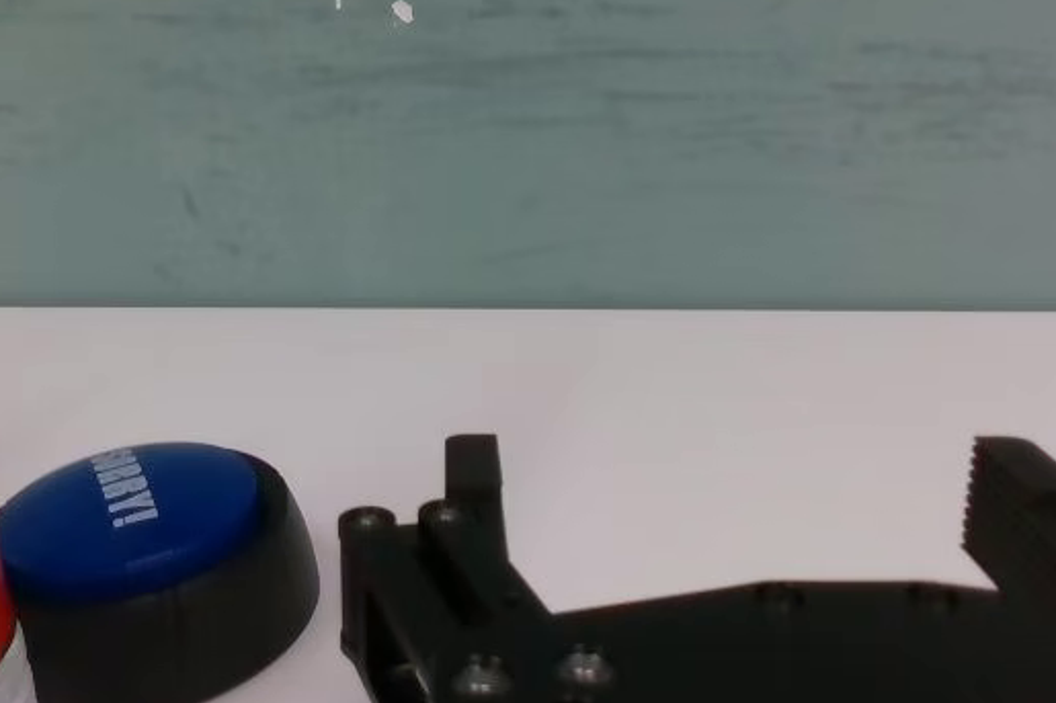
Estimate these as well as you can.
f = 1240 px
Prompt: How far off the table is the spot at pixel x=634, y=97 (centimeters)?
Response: About 8.5 cm.

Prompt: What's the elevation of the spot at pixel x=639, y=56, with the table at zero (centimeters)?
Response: About 10.0 cm.

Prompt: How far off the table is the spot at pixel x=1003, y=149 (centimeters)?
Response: About 6.0 cm.

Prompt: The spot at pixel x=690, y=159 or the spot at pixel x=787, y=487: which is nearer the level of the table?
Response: The spot at pixel x=787, y=487.

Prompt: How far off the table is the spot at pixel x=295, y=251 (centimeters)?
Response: About 2.4 cm.

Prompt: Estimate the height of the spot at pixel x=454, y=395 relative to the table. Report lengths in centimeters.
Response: About 0.0 cm.

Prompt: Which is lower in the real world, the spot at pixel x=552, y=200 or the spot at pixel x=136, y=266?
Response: The spot at pixel x=136, y=266.

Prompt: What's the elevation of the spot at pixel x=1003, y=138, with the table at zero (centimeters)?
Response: About 6.4 cm.

